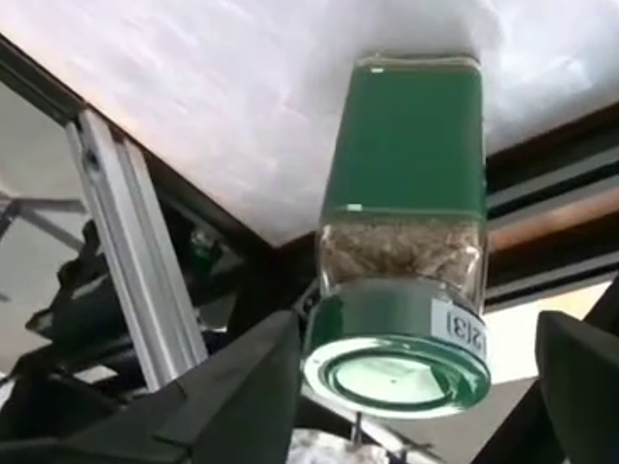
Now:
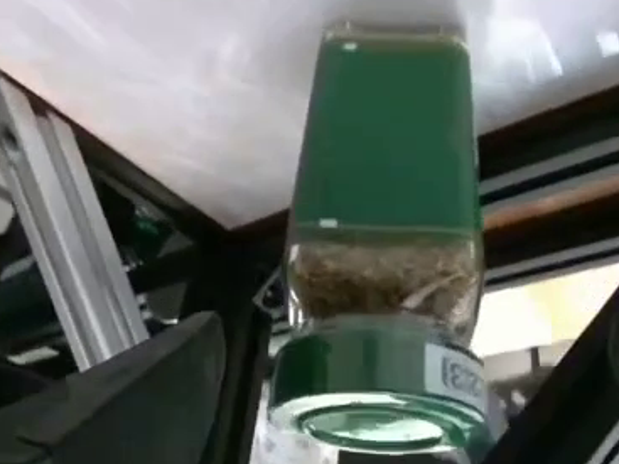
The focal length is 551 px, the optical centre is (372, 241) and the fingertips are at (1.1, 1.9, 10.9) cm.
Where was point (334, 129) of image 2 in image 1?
[362, 134]
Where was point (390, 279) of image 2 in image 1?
[405, 253]
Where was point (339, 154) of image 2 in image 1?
[366, 154]
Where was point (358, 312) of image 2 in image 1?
[377, 278]
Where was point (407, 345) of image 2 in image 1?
[416, 299]
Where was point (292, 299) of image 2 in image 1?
[323, 277]
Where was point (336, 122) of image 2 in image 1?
[364, 128]
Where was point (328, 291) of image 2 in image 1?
[352, 263]
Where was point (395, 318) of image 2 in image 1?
[408, 281]
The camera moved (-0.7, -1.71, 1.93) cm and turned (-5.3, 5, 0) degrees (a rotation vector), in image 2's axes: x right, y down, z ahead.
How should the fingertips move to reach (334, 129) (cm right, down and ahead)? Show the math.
Match in image 1: (362, 134)
Lens distortion: small
With the camera's turn undone = (362, 134) rotated by (5.3, -5, 0) degrees = (313, 79)
Parallax in y = 79 - 129 = -50 px
Pixels from centre = 79 - 241 = -162 px
Depth = (focal length × move down - pixels from centre × move ahead) / parallax = (551 × (-1.71) - (-162) × 1.93) / (-50) = (-942.21 - (-312.66)) / (-50) = -629.55 / (-50) = 12.6 cm
Right of the camera = (x - centre x) × depth / focal length = (334 - 372) × 12.6 / 551 = -0.9 cm
Down from the camera = (y - centre y) × depth / focal length = (129 - 241) × 12.6 / 551 = -2.6 cm
From the fingertips = (right, down, depth) - fingertips = (-0.9, -2.6, 12.6) - (1.1, 1.9, 10.9) = (-2.0, -4.5, 1.7) cm
Between the fingers? no
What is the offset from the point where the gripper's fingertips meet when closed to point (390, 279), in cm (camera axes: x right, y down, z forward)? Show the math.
Match in image 1: (405, 253)
Lens distortion: small
With the camera's turn undone = (405, 253) rotated by (5.3, -5, 0) degrees = (357, 202)
Parallax in y = 202 - 279 = -77 px
Pixels from centre = 202 - 241 = -39 px
Depth = (focal length × move down - pixels from centre × move ahead) / parallax = (551 × (-1.71) - (-39) × 1.93) / (-77) = (-942.21 - (-75.27)) / (-77) = -866.94 / (-77) = 11.3 cm
Right of the camera = (x - centre x) × depth / focal length = (390 - 372) × 11.3 / 551 = 0.4 cm
Down from the camera = (y - centre y) × depth / focal length = (279 - 241) × 11.3 / 551 = 0.8 cm
From the fingertips = (right, down, depth) - fingertips = (0.4, 0.8, 11.3) - (1.1, 1.9, 10.9) = (-0.7, -1.1, 0.4) cm
Between the fingers? maybe
